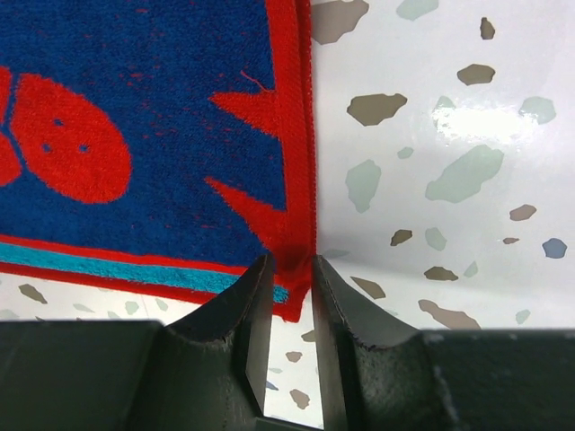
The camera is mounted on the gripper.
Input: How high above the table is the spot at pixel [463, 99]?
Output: 0.0 cm
